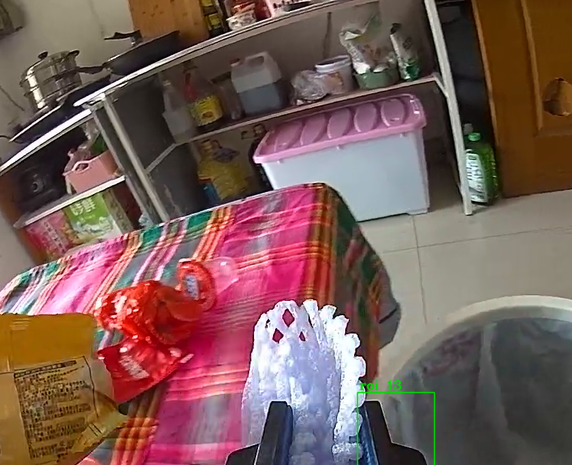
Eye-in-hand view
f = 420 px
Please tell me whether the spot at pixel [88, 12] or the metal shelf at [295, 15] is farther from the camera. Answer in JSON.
{"estimate": "spot at pixel [88, 12]"}

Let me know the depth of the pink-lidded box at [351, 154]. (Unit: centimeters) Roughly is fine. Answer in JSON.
{"estimate_cm": 123}

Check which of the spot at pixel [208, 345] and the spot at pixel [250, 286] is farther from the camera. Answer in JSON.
{"estimate": "spot at pixel [250, 286]"}

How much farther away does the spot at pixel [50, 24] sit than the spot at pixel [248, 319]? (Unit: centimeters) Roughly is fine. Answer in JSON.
{"estimate_cm": 121}

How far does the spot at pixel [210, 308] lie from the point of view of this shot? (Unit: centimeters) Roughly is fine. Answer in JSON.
{"estimate_cm": 34}

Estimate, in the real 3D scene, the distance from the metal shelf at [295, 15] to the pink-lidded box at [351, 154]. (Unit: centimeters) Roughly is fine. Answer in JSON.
{"estimate_cm": 44}

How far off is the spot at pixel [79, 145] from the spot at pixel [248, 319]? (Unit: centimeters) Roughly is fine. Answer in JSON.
{"estimate_cm": 146}

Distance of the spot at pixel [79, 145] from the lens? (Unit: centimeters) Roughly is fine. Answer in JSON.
{"estimate_cm": 148}

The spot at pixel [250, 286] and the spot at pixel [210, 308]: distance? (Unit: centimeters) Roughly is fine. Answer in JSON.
{"estimate_cm": 4}

